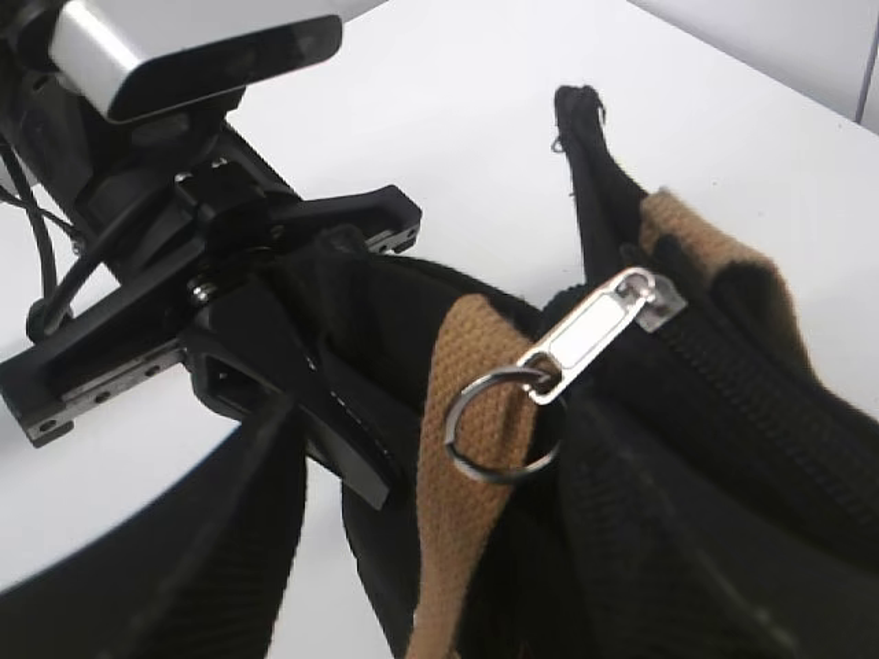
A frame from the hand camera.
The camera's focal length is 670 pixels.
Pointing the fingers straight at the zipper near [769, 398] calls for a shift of 51 millimetres to the right and 18 millimetres up.
